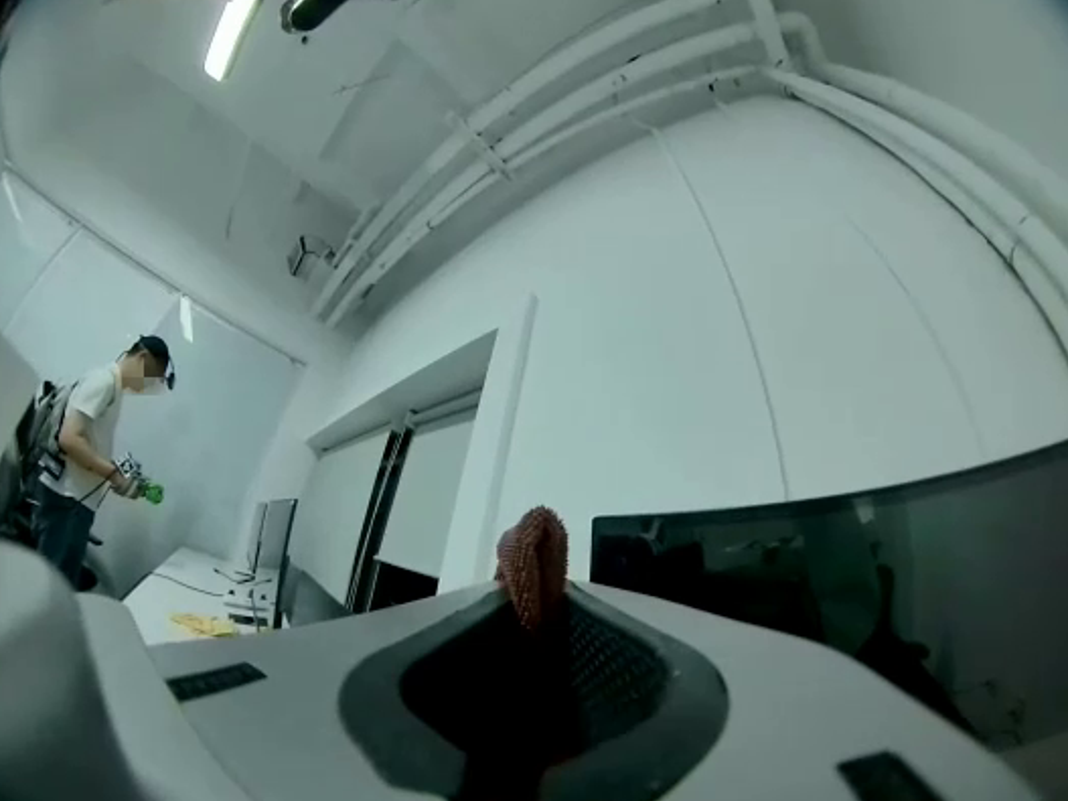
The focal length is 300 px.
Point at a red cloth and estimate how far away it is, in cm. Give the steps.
Position in the image: (531, 566)
Endpoints: (497, 570), (566, 574)
Size in the image = sqrt((566 - 497)^2 + (574 - 570)^2) = 69 px
Real size ≈ 2.2 cm
Depth = focal length * real size / size in the image = 300 * 2.2 / 69 = 9.6 cm
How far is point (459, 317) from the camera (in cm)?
110.3
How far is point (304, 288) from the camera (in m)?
2.098
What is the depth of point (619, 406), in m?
0.505
